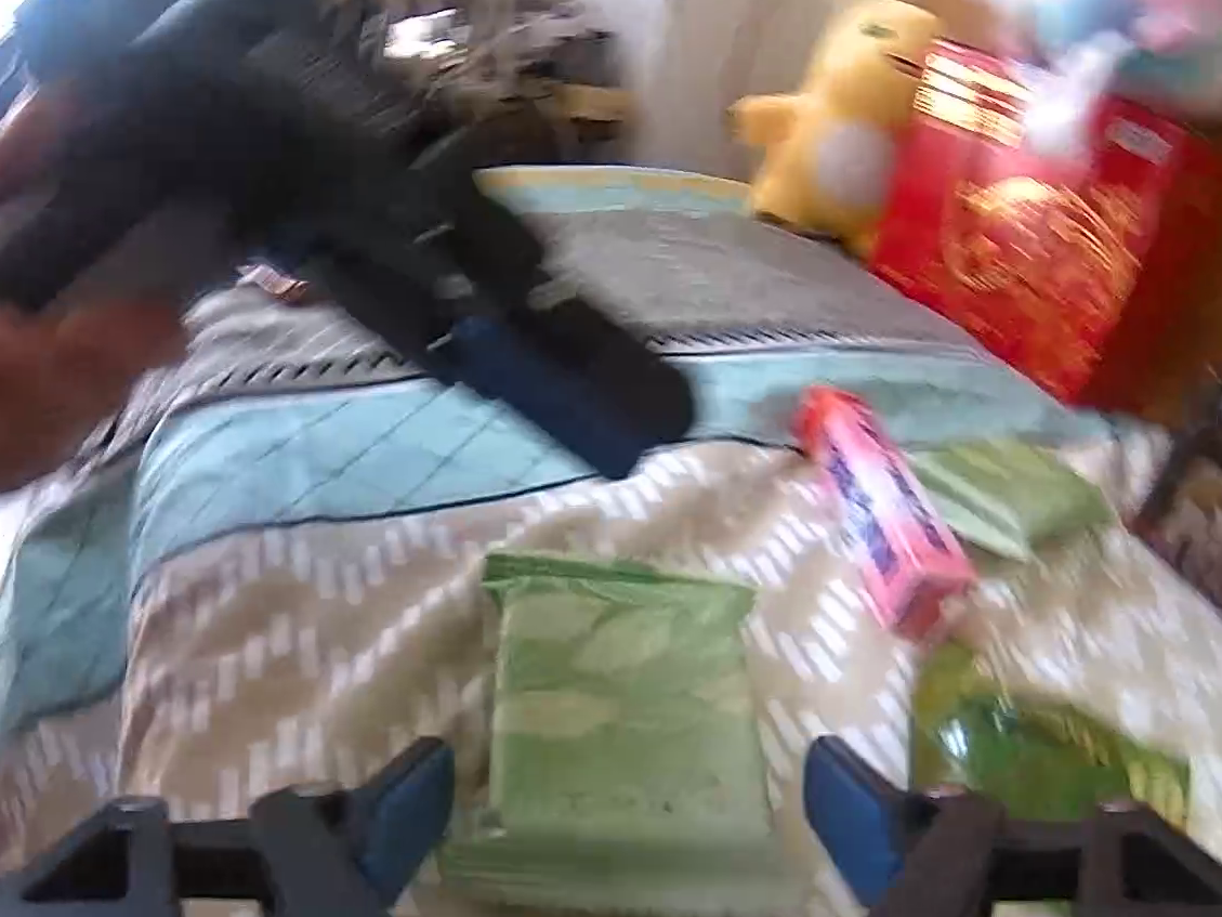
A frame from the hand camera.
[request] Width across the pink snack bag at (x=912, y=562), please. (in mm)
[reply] 28 millimeters.
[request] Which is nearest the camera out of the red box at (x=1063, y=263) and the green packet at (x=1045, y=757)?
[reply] The green packet.
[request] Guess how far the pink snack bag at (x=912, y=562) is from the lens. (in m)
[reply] 0.218 meters.
